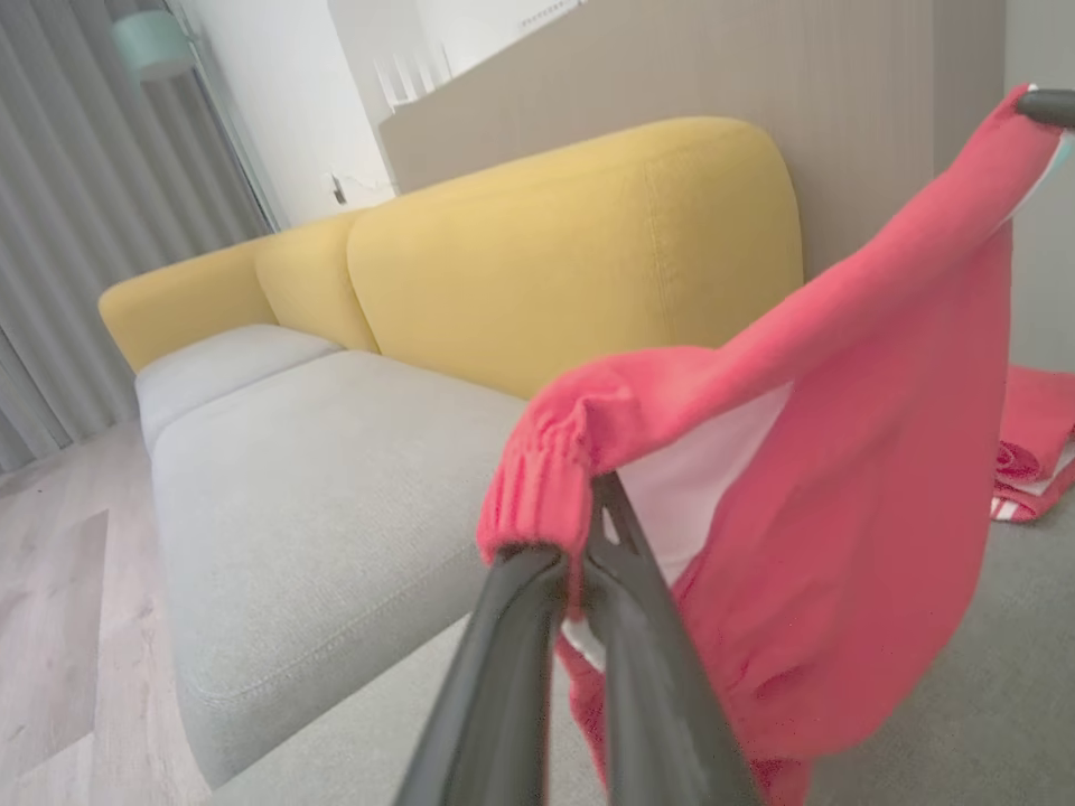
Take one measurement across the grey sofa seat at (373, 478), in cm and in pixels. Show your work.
Real size ≈ 52.3 cm
Endpoints: (170, 621), (496, 393)
Size in pixels = sqrt((496 - 170)^2 + (621 - 393)^2) = 398 px
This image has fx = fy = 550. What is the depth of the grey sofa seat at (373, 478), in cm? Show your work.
Depth = focal length * real size / size in pixels = 550 * 52.3 / 398 = 72.3 cm
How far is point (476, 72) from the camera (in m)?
1.159
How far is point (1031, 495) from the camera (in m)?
0.369
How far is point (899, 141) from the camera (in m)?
0.636
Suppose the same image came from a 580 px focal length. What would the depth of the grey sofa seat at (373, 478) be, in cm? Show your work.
Depth = focal length * real size / size in pixels = 580 * 52.3 / 398 = 76.2 cm
